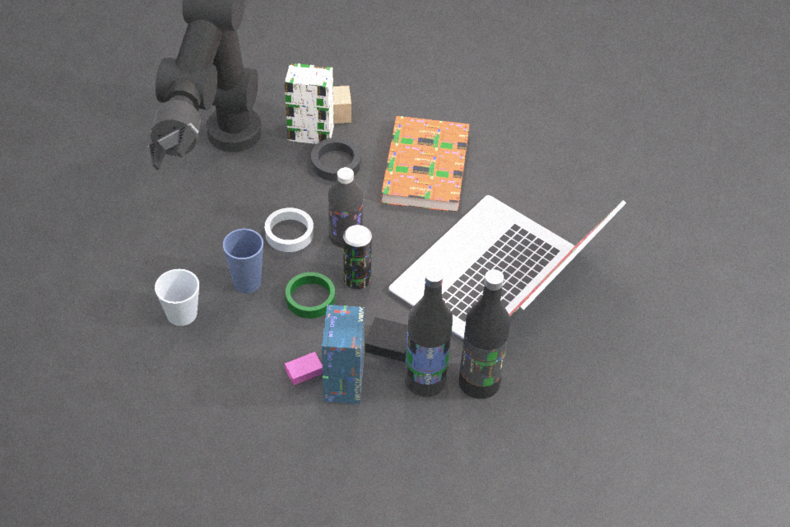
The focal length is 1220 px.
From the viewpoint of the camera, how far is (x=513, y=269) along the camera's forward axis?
2379 mm

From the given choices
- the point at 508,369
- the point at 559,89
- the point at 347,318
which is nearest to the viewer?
the point at 347,318

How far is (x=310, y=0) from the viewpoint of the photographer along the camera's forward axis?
2.914 m

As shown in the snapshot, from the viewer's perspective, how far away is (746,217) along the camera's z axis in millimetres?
2502

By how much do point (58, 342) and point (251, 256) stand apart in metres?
0.391

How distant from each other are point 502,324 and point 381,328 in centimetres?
29.1

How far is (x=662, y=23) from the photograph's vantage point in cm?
289.5

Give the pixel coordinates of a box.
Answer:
(388,339)

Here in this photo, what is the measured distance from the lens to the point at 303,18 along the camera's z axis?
2870 millimetres

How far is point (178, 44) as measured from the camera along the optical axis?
9.184ft

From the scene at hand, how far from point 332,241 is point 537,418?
552mm

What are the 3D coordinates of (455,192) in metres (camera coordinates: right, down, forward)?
(0.123, -0.145, 2.486)

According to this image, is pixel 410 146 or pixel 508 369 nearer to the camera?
pixel 508 369

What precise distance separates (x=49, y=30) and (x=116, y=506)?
1.261 meters

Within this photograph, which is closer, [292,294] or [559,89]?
[292,294]

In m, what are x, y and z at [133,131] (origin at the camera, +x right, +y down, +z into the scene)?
(-0.558, -0.282, 2.613)

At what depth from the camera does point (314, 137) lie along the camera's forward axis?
8.491 ft

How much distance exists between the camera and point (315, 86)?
247.7 centimetres
